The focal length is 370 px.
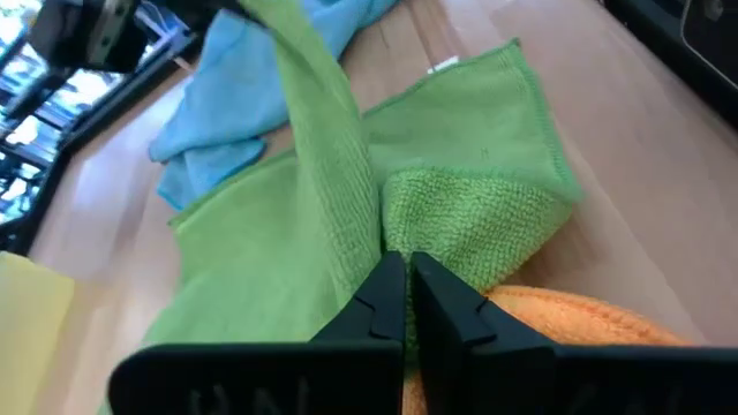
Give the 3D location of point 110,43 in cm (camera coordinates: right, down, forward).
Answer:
(-15.6, -10.0, 21.9)

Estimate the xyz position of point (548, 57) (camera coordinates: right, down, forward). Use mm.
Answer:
(101, -89, 213)

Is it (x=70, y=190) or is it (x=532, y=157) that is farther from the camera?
(x=70, y=190)

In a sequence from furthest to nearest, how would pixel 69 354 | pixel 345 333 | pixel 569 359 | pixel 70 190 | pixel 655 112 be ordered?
pixel 70 190, pixel 69 354, pixel 655 112, pixel 345 333, pixel 569 359

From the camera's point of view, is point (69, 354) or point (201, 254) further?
point (69, 354)

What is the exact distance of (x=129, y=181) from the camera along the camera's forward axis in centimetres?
45.7

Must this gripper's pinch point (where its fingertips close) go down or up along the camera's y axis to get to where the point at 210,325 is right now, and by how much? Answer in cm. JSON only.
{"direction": "down", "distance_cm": 5.3}

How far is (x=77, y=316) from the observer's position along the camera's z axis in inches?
14.33

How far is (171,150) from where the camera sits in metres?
0.367

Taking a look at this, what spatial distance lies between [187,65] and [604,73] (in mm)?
550

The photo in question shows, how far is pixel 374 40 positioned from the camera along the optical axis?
0.314 metres

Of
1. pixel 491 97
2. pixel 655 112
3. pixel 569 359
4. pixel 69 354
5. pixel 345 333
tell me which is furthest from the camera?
pixel 69 354

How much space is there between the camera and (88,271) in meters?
0.399

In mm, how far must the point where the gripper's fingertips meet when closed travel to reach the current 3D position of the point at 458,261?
28

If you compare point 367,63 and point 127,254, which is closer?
point 367,63

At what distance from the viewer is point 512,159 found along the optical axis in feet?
0.595

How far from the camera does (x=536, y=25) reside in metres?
0.228

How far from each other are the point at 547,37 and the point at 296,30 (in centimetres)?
14.7

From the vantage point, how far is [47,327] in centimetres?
36.8

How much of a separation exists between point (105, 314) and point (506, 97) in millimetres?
380

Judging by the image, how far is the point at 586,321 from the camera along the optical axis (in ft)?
0.371

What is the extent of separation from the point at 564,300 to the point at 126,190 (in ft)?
1.613

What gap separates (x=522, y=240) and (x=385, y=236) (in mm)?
50

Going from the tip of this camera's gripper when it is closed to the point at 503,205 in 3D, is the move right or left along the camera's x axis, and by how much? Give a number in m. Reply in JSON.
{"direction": "right", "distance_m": 0.037}

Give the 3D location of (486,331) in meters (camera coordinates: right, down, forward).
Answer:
(0.019, 0.020, 0.063)

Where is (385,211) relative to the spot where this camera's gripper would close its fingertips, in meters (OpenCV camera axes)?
(-0.005, -0.019, 0.032)

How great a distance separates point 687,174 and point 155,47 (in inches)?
27.79
